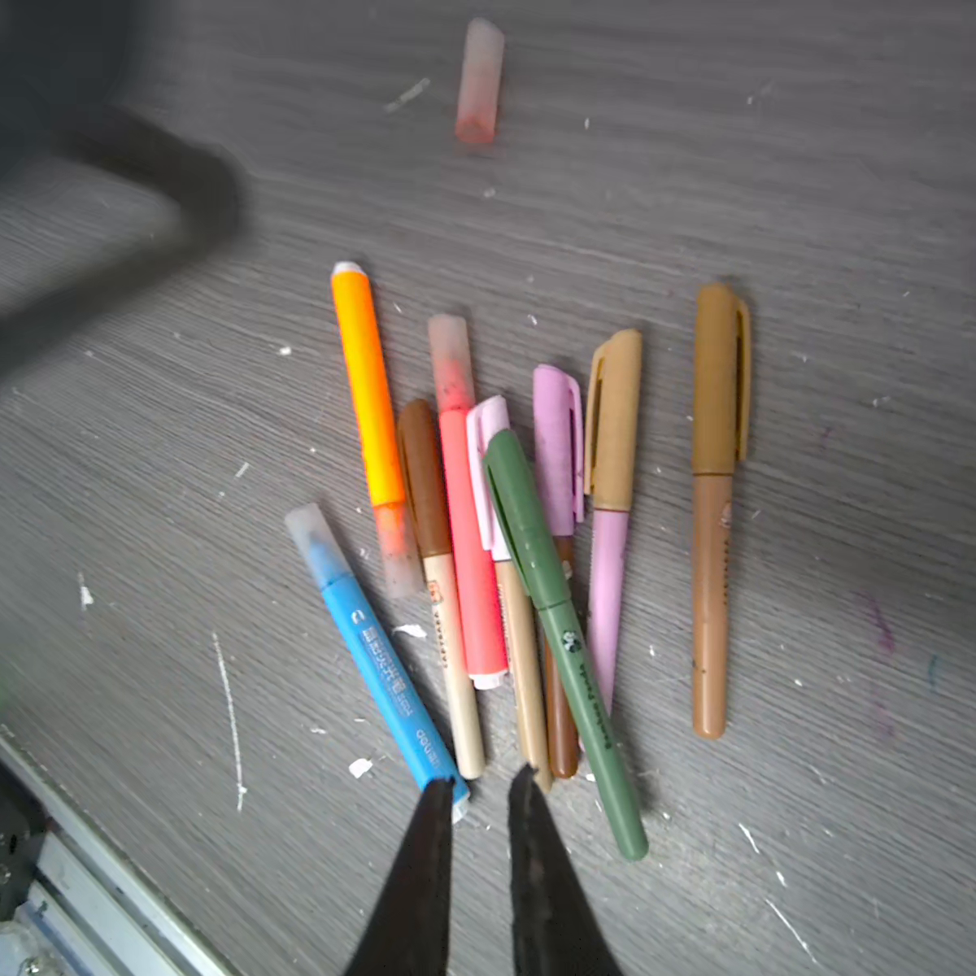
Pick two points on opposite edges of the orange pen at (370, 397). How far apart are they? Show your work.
Actual size ≈ 13.7 cm
Opposite edges: (346, 261), (407, 596)
Apparent size = √((407 - 346)² + (596 - 261)²) = 341 px
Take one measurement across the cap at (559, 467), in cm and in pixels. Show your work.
Actual size ≈ 5.6 cm
Opposite edges: (557, 369), (562, 536)
Apparent size = √((562 - 557)² + (536 - 369)²) = 167 px
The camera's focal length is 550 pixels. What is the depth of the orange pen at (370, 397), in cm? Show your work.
Distance from the camera = focal length · actual size / apparent size = 550 · 13.7 / 341 = 22.1 cm
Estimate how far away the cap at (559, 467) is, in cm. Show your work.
Distance from the camera = focal length · actual size / apparent size = 550 · 5.6 / 167 = 18.4 cm
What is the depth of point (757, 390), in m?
0.182
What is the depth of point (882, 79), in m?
0.171
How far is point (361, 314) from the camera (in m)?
0.232
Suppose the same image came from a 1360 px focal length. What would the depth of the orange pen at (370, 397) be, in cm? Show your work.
Distance from the camera = focal length · actual size / apparent size = 1360 · 13.7 / 341 = 54.6 cm
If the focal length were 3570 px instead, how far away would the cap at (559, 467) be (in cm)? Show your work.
Distance from the camera = focal length · actual size / apparent size = 3570 · 5.6 / 167 = 119.7 cm
